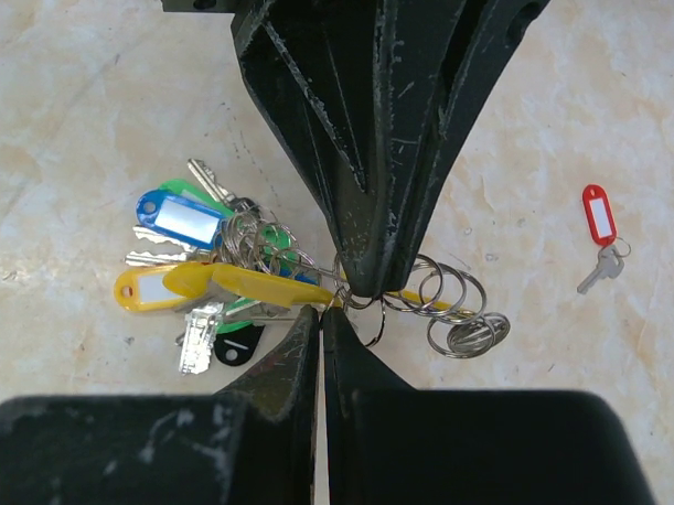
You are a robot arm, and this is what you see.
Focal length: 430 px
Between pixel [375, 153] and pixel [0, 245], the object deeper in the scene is pixel [0, 245].
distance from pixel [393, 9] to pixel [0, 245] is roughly 219 mm
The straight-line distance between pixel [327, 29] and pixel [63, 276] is 183 mm.
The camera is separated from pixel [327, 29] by 104 mm.
